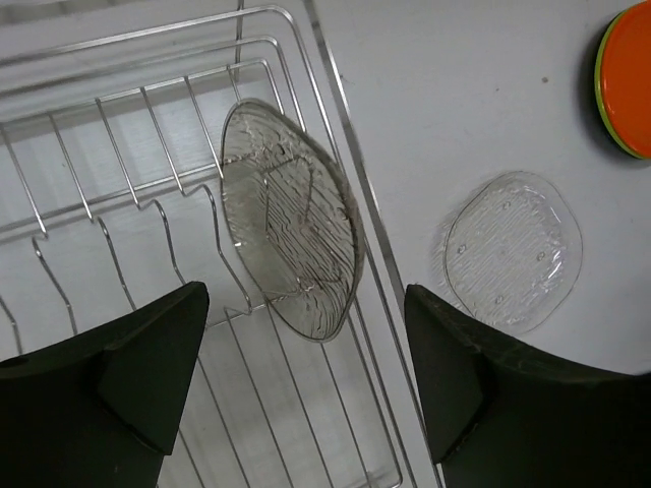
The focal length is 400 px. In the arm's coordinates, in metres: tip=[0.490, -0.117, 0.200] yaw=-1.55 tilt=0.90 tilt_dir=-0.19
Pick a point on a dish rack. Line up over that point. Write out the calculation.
Dish rack: pixel (112, 216)
Spot straight below the gripper: (262, 270)
Error right in the picture ≈ -0.105 m
Error up in the picture ≈ 0.038 m
Picture right, in the arm's axes = (cos(yaw), sin(yaw)) = (cos(-1.55), sin(-1.55)) = (0.021, -1.000)
Picture up, in the arm's axes = (-sin(yaw), cos(yaw)) = (1.000, 0.021)
Move = error right × picture right + error up × picture up = -0.105 × (0.021, -1.000) + 0.038 × (1.000, 0.021) = (0.036, 0.106) m
Target = tip + move = (0.490, -0.117) + (0.036, 0.106) = (0.526, -0.011) m
Distance to move = √(0.036² + 0.106²) = 0.112 m
Lined up before moving (within 0.02 m)? 0.112 ≥ 0.02, so no
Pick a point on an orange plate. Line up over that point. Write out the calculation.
Orange plate: pixel (627, 53)
Spot straight below the gripper: (262, 270)
Error right in the picture ≈ 0.357 m
Error up in the picture ≈ 0.208 m
Picture right, in the arm's axes = (cos(yaw), sin(yaw)) = (cos(-1.55), sin(-1.55)) = (0.021, -1.000)
Picture up, in the arm's axes = (-sin(yaw), cos(yaw)) = (1.000, 0.021)
Move = error right × picture right + error up × picture up = 0.357 × (0.021, -1.000) + 0.208 × (1.000, 0.021) = (0.215, -0.353) m
Target = tip + move = (0.490, -0.117) + (0.215, -0.353) = (0.705, -0.470) m
Distance to move = √(0.215² + (-0.353)²) = 0.413 m
Lined up before moving (within 0.02 m)? 0.413 ≥ 0.02, so no
